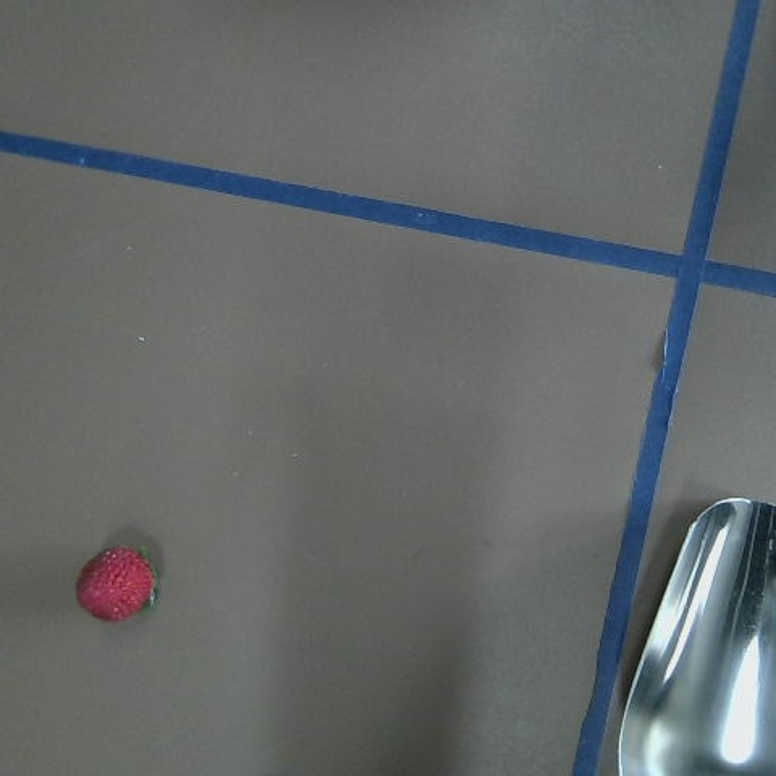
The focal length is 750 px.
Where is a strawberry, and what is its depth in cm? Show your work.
Pixel: (115, 586)
Edge pixels: (97, 557), (134, 613)
Size in pixels = sqrt((134 - 97)^2 + (613 - 557)^2) = 67 px
True size: about 3.0 cm
Distance = focal length * true size / size in pixels = 750 * 3.0 / 67 = 33.6 cm
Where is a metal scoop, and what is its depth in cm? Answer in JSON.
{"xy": [752, 678], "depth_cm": 30.6}
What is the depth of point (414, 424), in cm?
34.0
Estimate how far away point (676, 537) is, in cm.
33.0
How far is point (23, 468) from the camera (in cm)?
35.7
